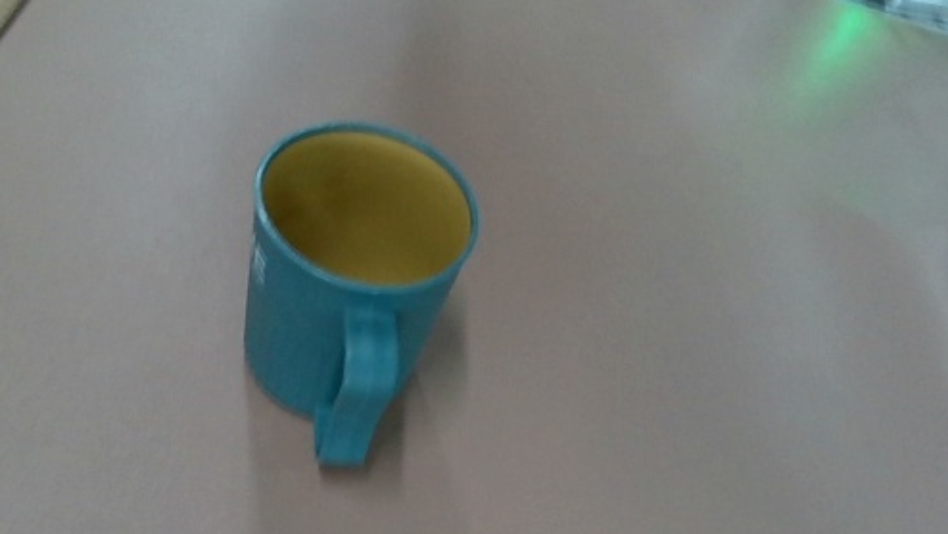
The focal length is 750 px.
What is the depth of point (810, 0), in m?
0.66
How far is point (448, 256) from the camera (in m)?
0.28
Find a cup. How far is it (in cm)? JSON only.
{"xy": [367, 221], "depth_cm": 30.4}
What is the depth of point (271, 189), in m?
0.27
